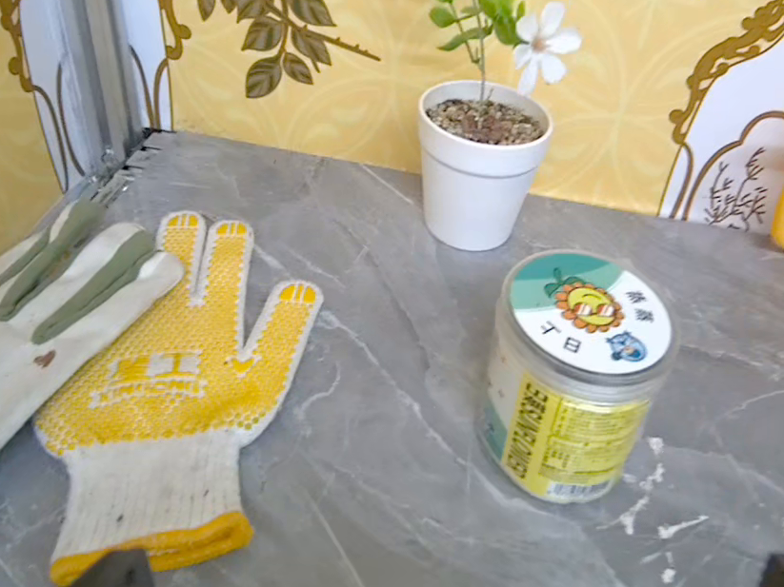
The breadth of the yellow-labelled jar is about 69 millimetres.
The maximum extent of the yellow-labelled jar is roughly 109 millimetres.
